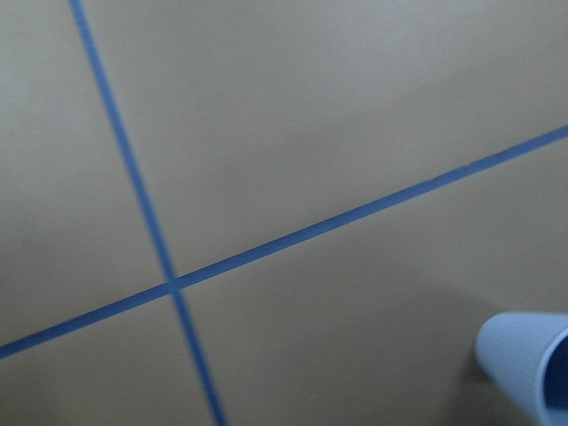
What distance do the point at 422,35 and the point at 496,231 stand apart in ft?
0.594

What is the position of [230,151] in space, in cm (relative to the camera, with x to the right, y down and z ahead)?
(-4.6, -5.5, 35.4)

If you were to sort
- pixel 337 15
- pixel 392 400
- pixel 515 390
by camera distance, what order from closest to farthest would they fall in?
pixel 515 390 < pixel 392 400 < pixel 337 15

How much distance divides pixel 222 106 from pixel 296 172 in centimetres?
8.6

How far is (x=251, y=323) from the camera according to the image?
0.341 metres

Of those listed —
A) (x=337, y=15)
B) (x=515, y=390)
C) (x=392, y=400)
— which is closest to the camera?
(x=515, y=390)

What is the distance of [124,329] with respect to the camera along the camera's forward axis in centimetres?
34.1

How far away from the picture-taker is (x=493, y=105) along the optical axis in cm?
35.7

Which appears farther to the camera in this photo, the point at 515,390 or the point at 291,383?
the point at 291,383

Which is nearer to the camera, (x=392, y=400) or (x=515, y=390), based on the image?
(x=515, y=390)

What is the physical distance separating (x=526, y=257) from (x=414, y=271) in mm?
96

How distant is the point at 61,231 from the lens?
1.141 ft

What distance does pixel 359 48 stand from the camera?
0.361 m

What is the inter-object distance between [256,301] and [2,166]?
0.810ft

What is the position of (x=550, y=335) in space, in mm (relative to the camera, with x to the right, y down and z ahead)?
(166, 75, 256)

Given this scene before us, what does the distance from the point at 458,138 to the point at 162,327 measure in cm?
29.7

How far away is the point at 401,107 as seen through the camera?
35.7 centimetres

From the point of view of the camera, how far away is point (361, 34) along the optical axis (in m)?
0.362

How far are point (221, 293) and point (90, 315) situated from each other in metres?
0.110

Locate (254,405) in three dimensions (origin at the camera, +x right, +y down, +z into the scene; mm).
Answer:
(-24, 154, 335)

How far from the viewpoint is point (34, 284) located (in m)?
0.344

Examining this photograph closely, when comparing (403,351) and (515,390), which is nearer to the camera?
(515,390)

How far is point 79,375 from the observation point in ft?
1.106
